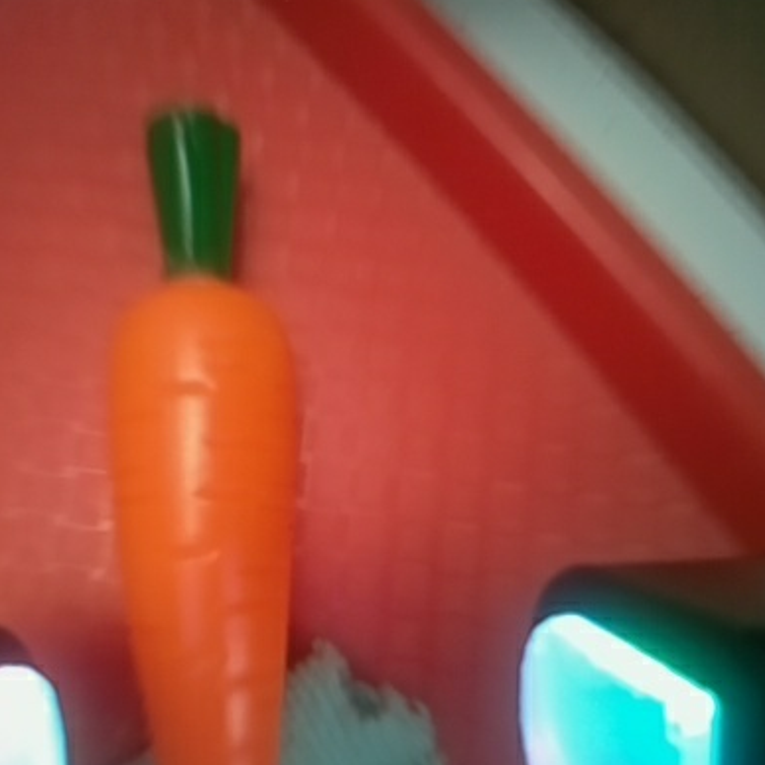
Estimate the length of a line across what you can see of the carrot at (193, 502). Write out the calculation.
Physical size ~ 2.9 cm
Opposite edges: (115, 502), (294, 502)
Apparent size = 294 - 115 = 179 px
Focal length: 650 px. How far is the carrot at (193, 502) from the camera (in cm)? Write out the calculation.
Depth = focal length * physical size / apparent size = 650 * 2.9 / 179 = 10.5 cm
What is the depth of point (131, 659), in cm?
11.4
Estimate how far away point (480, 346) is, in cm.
12.7
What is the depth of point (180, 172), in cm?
11.7
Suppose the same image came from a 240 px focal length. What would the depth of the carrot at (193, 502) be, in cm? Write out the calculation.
Depth = focal length * physical size / apparent size = 240 * 2.9 / 179 = 3.9 cm
